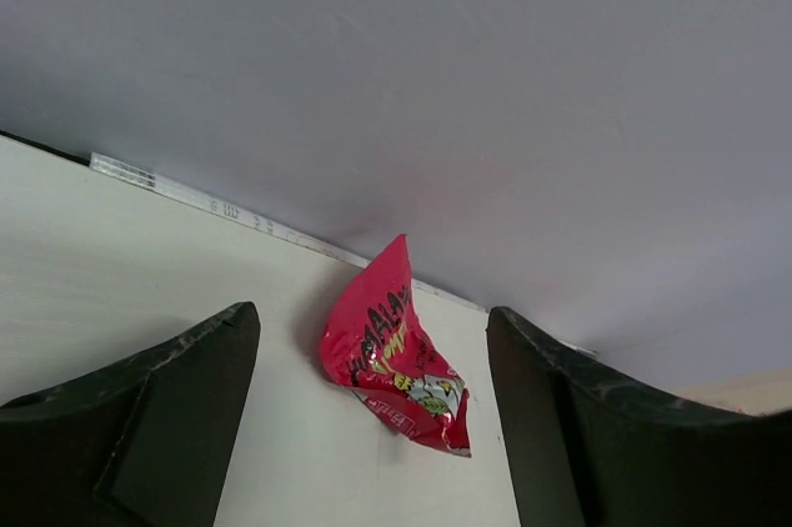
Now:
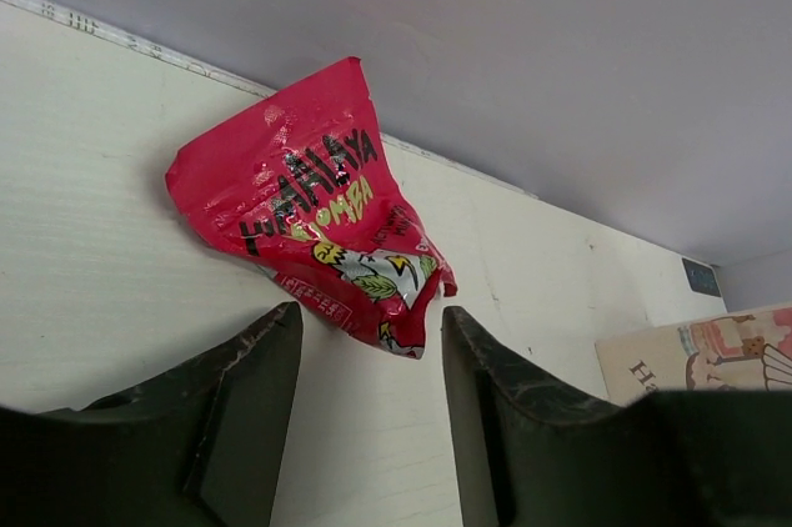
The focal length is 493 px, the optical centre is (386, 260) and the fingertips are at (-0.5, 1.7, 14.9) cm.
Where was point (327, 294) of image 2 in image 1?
[398, 410]
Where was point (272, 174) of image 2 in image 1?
[362, 324]
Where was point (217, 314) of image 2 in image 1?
[335, 431]
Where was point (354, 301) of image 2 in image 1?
[415, 414]
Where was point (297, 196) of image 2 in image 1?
[374, 338]
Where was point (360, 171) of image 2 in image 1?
[404, 314]
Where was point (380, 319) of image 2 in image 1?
[439, 429]
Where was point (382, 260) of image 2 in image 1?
[437, 386]
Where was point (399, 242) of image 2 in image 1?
[434, 368]
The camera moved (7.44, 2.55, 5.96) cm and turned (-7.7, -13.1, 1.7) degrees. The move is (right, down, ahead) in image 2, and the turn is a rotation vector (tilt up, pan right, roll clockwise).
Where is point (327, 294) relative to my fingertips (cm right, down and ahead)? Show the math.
Match in image 1: (398, 410)
Lens distortion: small
Without the rotation = (398, 410) rotated by (7.7, 13.1, -1.7) degrees = (515, 341)
Disparity in x = 515 - 327 = 188 px
Pixels from centre = 515 - 386 = 129 px
Depth = (focal length * move right - pixels from centre * move ahead) / disparity = (493 * 7.44 - 129 * 5.96) / 188 = (3667.92 - 768.84) / 188 = 2899.08 / 188 = 15.4 cm
Right of the camera = (x - centre x) * depth / focal length = (327 - 386) * 15.4 / 493 = -1.8 cm
Down from the camera = (y - centre y) * depth / focal length = (294 - 260) * 15.4 / 493 = 1.1 cm
Offset = (right, down, depth) - fingertips = (-1.8, 1.1, 15.4) - (-0.5, 1.7, 14.9) = (-1.3, -0.6, 0.5) cm
Between the fingers? maybe
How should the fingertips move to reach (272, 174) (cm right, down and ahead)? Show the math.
Match in image 1: (362, 324)
Lens distortion: small
Without the rotation = (362, 324) rotated by (7.7, 13.1, -1.7) degrees = (477, 257)
Disparity in x = 477 - 272 = 205 px
Pixels from centre = 477 - 386 = 91 px
Depth = (focal length * move right - pixels from centre * move ahead) / disparity = (493 * 7.44 - 91 * 5.96) / 205 = (3667.92 - 542.36) / 205 = 3125.56 / 205 = 15.2 cm
Right of the camera = (x - centre x) * depth / focal length = (272 - 386) * 15.2 / 493 = -3.5 cm
Down from the camera = (y - centre y) * depth / focal length = (174 - 260) * 15.2 / 493 = -2.7 cm
Offset = (right, down, depth) - fingertips = (-3.5, -2.7, 15.2) - (-0.5, 1.7, 14.9) = (-3.0, -4.4, 0.3) cm
Between the fingers? no
